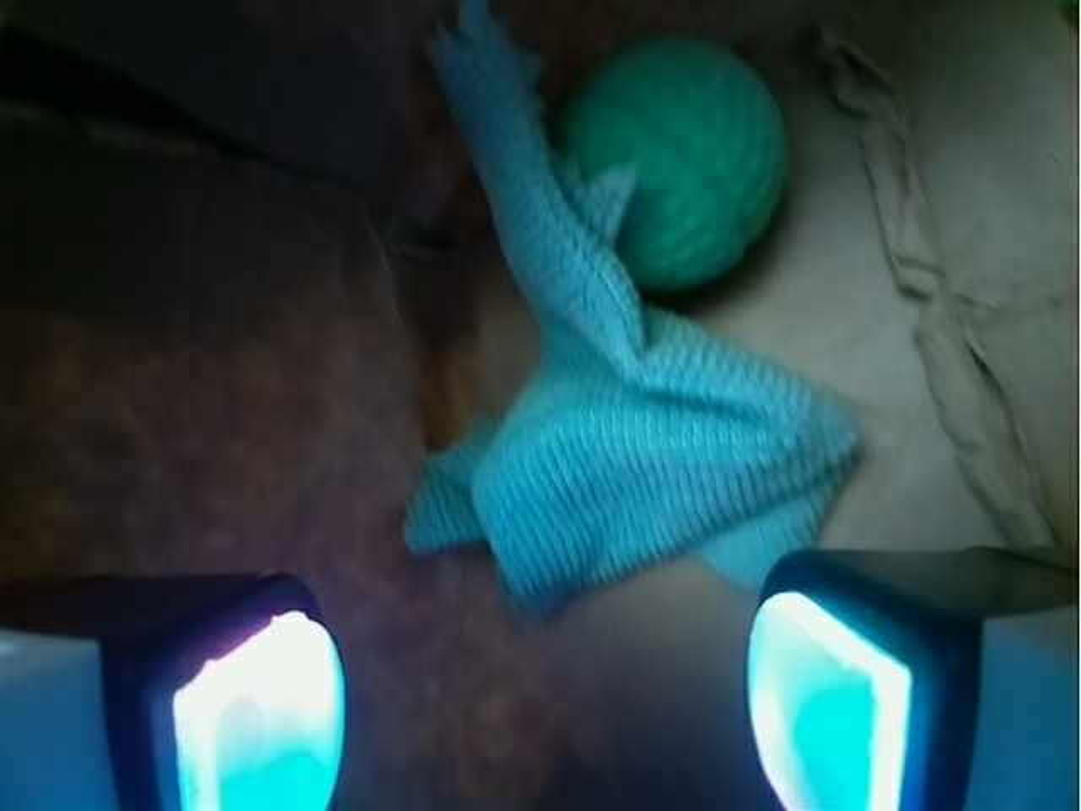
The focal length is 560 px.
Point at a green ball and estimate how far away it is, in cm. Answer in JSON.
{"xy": [679, 156], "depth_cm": 8.6}
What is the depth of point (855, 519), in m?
0.097
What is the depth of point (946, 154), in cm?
9.6
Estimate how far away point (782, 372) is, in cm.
8.8
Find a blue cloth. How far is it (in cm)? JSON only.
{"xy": [651, 465], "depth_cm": 9.4}
